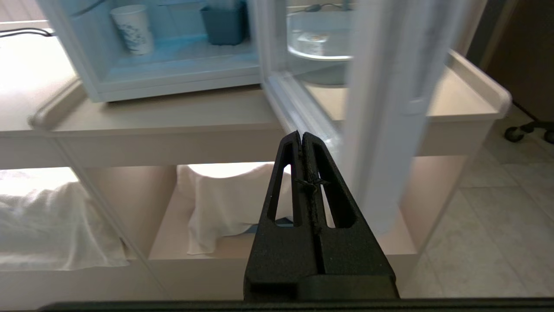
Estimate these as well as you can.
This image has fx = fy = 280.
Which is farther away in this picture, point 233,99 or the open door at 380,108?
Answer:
point 233,99
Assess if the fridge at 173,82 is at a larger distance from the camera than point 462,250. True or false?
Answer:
false
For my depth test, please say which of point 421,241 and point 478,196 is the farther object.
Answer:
point 478,196
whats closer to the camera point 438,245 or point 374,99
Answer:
point 374,99
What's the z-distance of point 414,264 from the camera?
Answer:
0.871m
